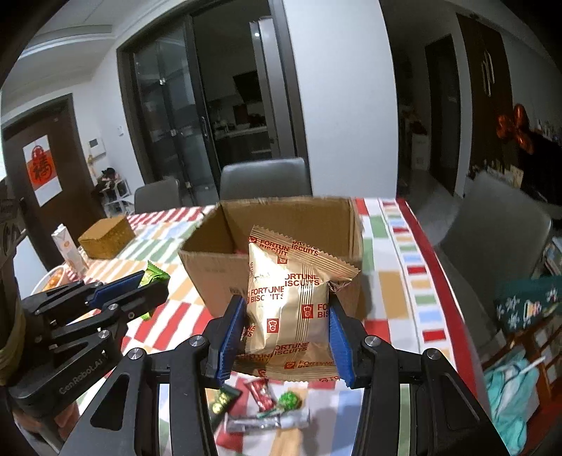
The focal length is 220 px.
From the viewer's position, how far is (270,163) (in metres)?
0.786

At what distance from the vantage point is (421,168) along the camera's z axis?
2.769m

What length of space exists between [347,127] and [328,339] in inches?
52.49

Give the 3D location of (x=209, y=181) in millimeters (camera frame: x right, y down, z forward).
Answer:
(-646, -520, 1739)

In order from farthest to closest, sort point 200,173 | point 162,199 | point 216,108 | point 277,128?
1. point 216,108
2. point 200,173
3. point 277,128
4. point 162,199

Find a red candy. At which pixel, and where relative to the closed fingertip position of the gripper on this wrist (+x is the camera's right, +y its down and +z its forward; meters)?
(262, 395), offset (-0.028, 0.150, 0.086)

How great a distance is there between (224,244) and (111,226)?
1.777 ft

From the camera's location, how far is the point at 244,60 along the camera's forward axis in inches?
97.19

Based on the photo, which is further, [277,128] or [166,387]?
[277,128]

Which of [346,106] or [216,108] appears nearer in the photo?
[346,106]

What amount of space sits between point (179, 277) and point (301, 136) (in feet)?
3.745

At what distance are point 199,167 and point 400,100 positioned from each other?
127.73 inches

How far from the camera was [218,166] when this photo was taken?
5.205ft

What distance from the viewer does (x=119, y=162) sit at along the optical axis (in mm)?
1618

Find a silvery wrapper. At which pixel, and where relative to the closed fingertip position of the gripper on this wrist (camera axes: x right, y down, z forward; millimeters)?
(260, 423), offset (-29, 177, 58)

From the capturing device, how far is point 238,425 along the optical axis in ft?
0.604

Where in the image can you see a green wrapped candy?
[290,400]

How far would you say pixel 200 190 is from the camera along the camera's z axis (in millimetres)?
1808

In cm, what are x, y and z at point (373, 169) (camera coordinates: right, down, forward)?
(57.9, -46.7, 126.1)

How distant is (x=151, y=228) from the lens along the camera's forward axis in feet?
2.341
